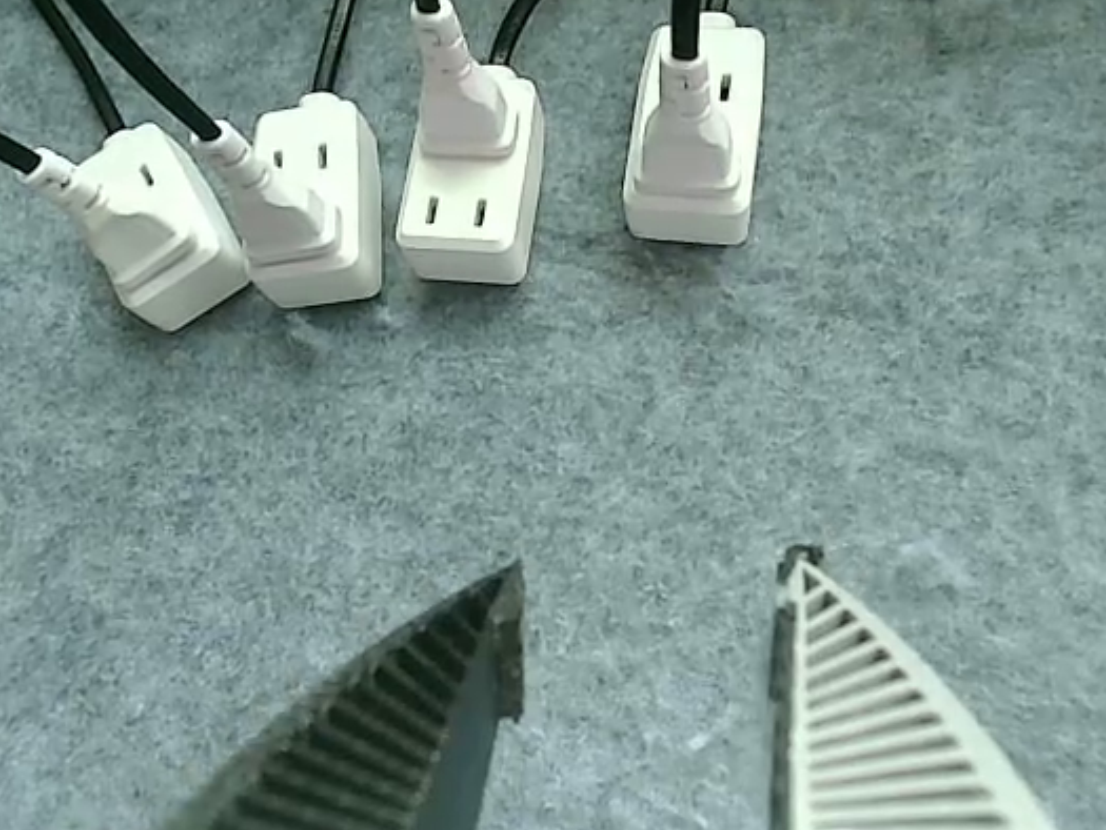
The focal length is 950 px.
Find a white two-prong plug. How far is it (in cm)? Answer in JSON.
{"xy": [700, 106], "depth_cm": 19.1}
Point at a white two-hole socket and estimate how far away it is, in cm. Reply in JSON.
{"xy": [470, 209], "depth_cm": 22.4}
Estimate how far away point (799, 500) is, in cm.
21.5
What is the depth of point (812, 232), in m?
0.23
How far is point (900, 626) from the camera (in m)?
0.20
